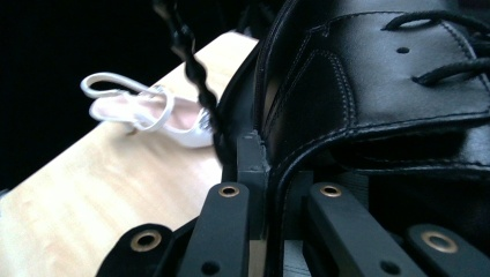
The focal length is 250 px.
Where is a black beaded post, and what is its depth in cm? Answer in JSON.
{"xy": [194, 68], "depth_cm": 17.6}
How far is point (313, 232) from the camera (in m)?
0.071
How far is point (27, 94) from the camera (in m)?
0.779
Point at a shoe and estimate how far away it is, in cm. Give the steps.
Position in the image: (154, 111)
Edge pixels: (141, 131), (155, 85)
Apparent size = sqrt((155 - 141)**2 + (131 - 85)**2) = 48 px
Real size ~ 7.1 cm
Distance from the camera = focal length * real size / apparent size = 250 * 7.1 / 48 = 37.0 cm
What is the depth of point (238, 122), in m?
0.233
